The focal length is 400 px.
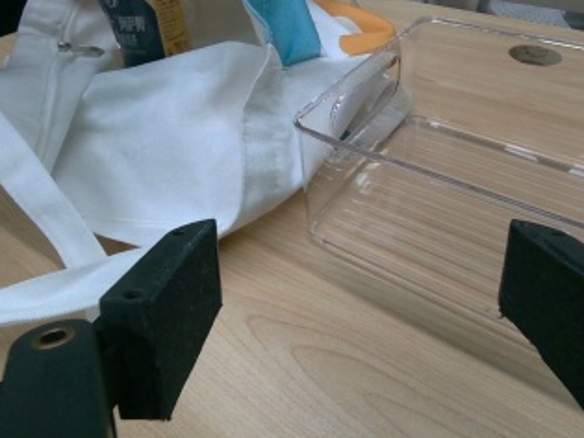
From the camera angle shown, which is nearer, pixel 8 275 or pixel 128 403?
pixel 128 403

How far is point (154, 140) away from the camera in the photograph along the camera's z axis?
0.270m

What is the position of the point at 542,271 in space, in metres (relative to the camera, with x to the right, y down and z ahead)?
(0.053, 0.011, 0.082)

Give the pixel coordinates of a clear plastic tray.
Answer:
(529,192)

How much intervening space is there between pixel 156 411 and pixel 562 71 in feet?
1.413

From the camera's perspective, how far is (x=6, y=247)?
25.7 centimetres

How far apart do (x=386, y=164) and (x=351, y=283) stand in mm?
75

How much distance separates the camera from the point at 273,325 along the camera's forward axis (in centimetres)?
20.1

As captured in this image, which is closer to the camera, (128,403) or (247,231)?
(128,403)

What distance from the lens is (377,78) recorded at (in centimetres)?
24.3

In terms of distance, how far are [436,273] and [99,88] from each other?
0.256 metres

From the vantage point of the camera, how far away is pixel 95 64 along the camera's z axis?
31.9cm

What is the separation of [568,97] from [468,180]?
153 millimetres

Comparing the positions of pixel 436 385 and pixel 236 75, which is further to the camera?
pixel 236 75

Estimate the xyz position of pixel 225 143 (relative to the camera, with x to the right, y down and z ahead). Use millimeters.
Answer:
(-43, -49, 266)

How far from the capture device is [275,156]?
0.733 ft

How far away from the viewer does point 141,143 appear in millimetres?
275

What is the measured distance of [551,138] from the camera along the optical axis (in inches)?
11.22
